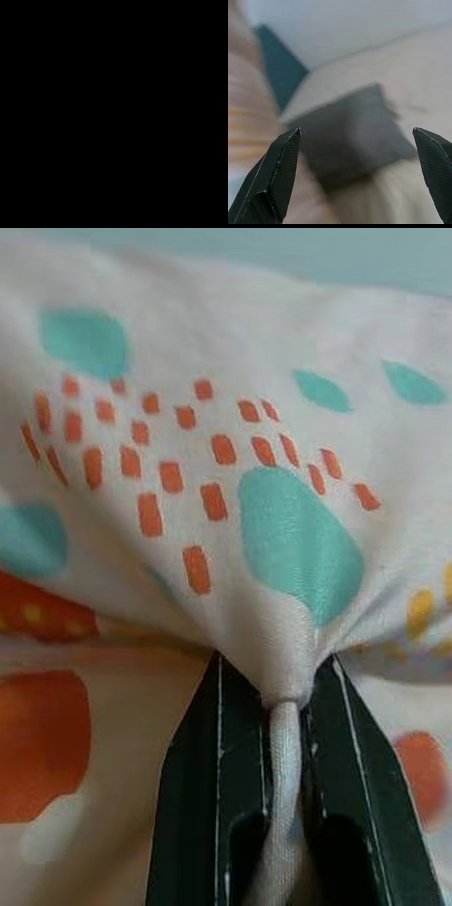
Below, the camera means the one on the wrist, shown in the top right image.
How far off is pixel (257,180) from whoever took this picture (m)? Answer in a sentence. The estimated depth of pixel (257,180) from the camera is 0.070 m.
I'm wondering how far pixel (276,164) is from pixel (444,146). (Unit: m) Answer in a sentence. The segment joining pixel (444,146) and pixel (276,164) has a length of 0.072 m.
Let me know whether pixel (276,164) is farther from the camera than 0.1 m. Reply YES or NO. NO
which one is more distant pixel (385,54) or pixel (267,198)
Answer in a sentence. Between pixel (385,54) and pixel (267,198), the more distant from the lens is pixel (385,54).
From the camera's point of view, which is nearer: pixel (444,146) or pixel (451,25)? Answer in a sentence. Between pixel (451,25) and pixel (444,146), the nearer to the camera turns out to be pixel (444,146).
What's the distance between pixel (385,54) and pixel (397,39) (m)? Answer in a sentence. The distance from pixel (385,54) to pixel (397,39) is 0.089 m.
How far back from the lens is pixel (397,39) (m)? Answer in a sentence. The z-distance from the camera to pixel (397,39) is 0.908 m.
